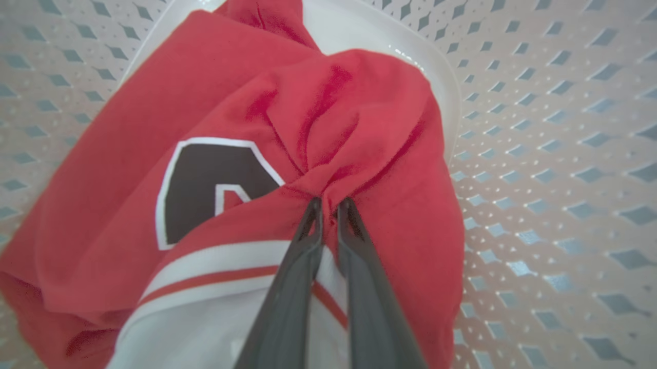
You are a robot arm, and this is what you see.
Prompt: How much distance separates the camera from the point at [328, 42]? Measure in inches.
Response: It's roughly 6.1 in from the lens.

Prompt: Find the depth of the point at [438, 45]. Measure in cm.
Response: Its depth is about 13.9 cm.

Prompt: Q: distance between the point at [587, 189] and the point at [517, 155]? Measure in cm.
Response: Looks like 3.0 cm.

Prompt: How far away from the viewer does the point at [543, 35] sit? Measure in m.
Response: The depth is 0.095 m.

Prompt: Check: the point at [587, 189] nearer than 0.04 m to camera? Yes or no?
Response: No

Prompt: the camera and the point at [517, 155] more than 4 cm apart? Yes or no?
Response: Yes

